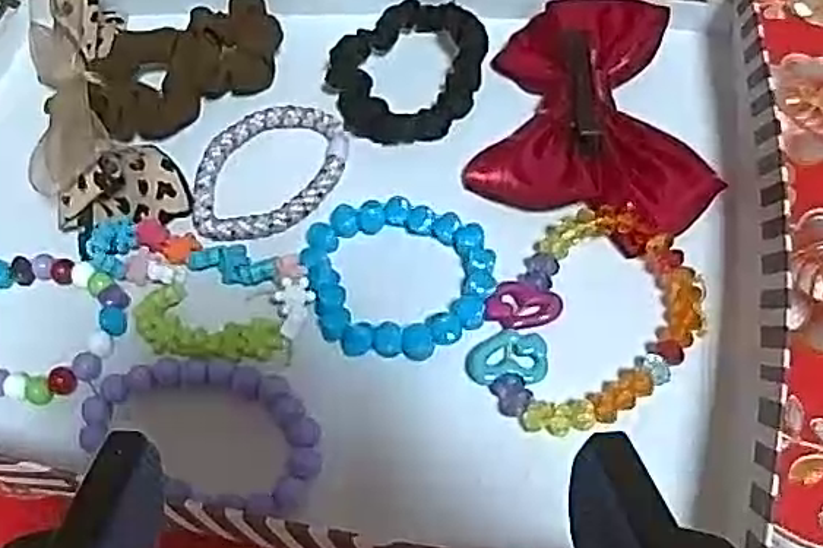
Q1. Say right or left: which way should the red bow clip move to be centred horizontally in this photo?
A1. left

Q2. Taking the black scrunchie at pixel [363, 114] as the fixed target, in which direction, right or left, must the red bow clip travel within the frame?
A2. left

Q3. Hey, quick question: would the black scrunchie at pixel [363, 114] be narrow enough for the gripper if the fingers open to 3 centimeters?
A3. no

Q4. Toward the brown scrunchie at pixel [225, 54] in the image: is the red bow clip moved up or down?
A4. up

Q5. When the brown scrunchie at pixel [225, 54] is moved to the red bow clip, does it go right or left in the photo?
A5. right

